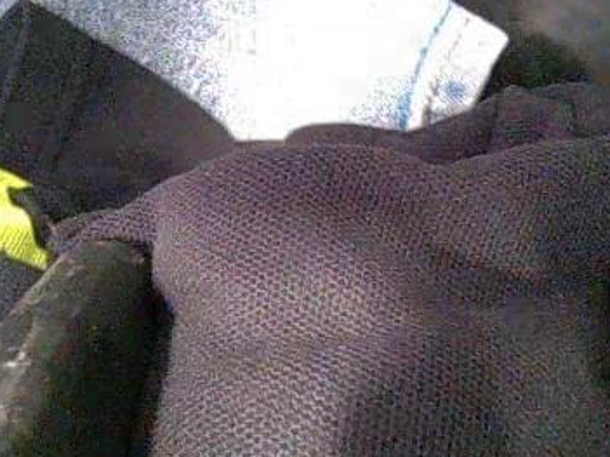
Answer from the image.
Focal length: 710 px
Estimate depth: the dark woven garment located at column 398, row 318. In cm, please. 8 cm
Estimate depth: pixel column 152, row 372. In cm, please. 9 cm
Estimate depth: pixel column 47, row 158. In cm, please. 18 cm
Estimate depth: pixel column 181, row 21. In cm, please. 19 cm
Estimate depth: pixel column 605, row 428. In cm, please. 9 cm
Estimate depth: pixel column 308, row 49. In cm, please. 18 cm
